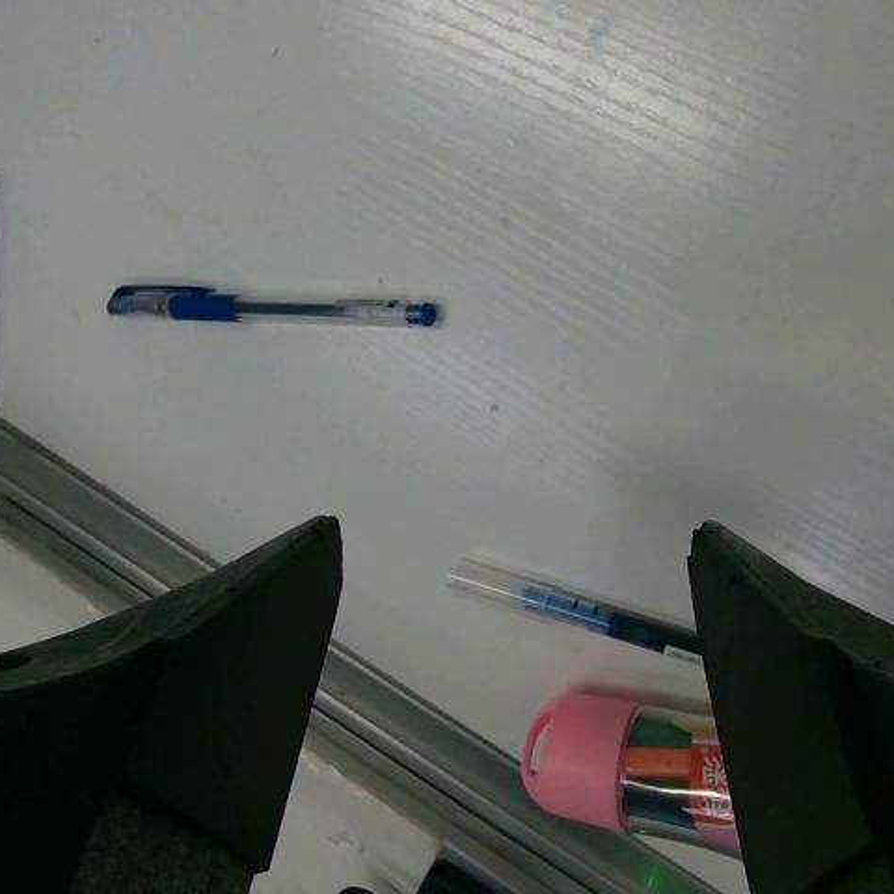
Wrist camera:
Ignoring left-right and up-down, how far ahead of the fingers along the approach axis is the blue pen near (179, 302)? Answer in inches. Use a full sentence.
The along-axis distance from the fingertips to the blue pen near (179, 302) works out to 5.5 inches.
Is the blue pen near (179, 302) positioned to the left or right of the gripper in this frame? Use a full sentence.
To line up with the blue pen near (179, 302), the gripper must shift left.
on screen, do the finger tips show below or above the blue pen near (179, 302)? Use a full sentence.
In the image, the finger tips are below the blue pen near (179, 302).
